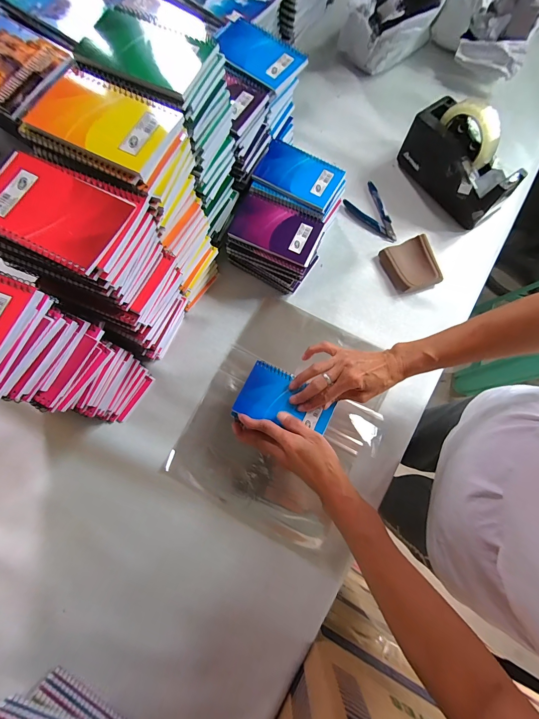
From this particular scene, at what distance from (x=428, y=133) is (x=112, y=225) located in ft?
1.798

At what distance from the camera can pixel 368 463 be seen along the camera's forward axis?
47.8cm

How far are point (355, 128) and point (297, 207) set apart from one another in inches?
11.29

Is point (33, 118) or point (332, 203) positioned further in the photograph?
point (332, 203)

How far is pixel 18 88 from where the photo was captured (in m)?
0.502

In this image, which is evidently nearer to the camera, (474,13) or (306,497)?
(306,497)

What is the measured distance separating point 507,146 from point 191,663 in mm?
1055

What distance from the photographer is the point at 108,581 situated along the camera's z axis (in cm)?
44.4

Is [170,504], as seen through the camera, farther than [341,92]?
No

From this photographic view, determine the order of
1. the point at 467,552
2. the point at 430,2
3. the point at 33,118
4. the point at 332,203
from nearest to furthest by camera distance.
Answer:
1. the point at 33,118
2. the point at 467,552
3. the point at 332,203
4. the point at 430,2

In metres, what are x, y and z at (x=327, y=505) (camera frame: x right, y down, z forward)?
(0.071, 0.179, 0.380)

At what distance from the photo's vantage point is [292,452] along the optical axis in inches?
15.53

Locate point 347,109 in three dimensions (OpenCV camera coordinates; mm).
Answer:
(161, -512, 634)

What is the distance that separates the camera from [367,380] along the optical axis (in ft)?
1.312

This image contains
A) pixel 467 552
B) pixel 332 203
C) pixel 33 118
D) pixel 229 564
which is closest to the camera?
pixel 33 118

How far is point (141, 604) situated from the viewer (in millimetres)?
437

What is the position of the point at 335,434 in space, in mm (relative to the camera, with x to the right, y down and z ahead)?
(104, 117, 486)

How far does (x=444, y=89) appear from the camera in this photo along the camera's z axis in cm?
65.8

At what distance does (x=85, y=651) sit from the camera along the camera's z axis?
41.9 centimetres

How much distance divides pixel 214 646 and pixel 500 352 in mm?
539

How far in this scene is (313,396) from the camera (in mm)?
418

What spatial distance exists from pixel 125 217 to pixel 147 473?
0.357 m

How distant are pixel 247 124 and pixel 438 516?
2.076 ft
